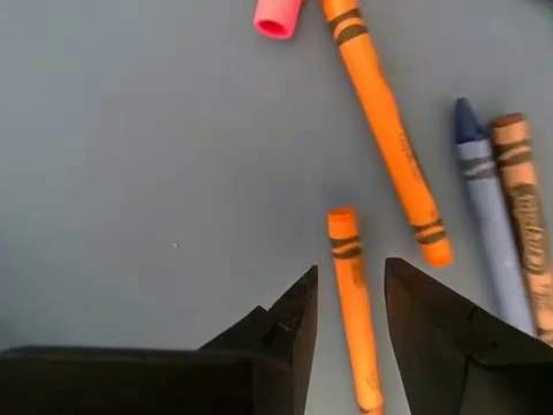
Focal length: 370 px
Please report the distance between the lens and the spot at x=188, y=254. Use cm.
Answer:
Approximately 12.1 centimeters.
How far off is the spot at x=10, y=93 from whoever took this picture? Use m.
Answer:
Approximately 0.113 meters.
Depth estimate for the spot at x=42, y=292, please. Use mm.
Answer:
Approximately 130 millimeters.
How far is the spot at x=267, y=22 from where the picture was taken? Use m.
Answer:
Approximately 0.097 meters.
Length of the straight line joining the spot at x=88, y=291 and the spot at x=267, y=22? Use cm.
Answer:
Approximately 10.1 centimeters.
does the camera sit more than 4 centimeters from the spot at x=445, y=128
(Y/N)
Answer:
Y.
